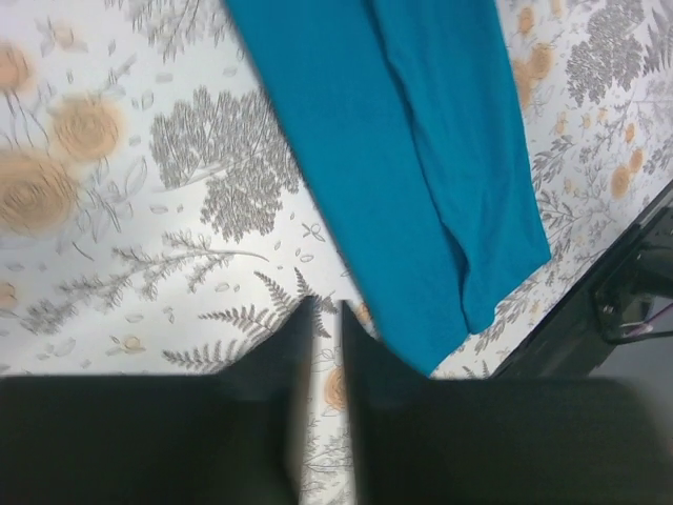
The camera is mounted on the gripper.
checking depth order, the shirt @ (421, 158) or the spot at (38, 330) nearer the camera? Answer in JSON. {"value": "spot at (38, 330)"}
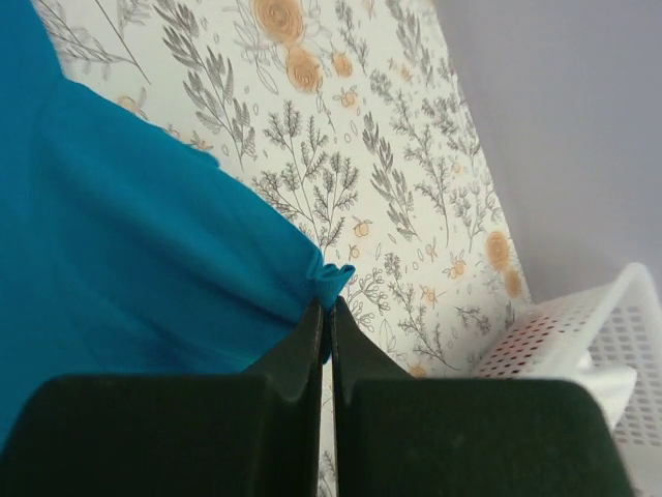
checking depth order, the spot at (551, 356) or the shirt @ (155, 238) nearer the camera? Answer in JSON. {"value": "shirt @ (155, 238)"}
